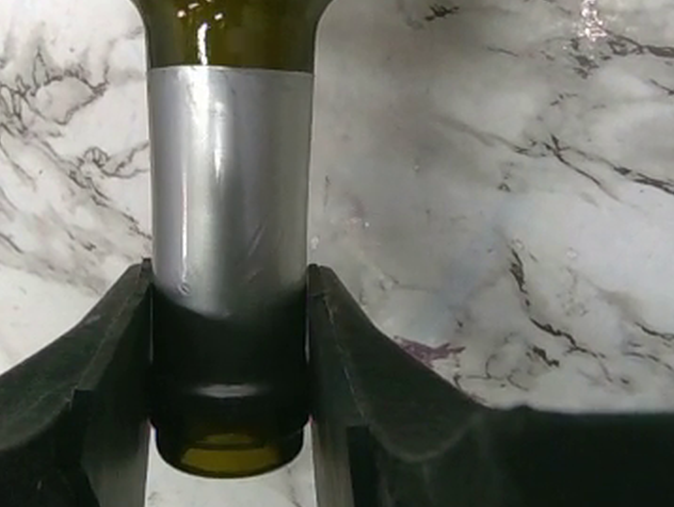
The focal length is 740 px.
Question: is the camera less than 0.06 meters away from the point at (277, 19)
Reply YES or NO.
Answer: NO

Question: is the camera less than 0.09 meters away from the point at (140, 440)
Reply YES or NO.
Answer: NO

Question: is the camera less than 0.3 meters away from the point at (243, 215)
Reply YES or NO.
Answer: YES

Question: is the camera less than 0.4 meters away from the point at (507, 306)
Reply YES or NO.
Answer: YES

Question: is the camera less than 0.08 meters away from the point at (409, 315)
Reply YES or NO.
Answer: NO

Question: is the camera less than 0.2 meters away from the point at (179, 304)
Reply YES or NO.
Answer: YES

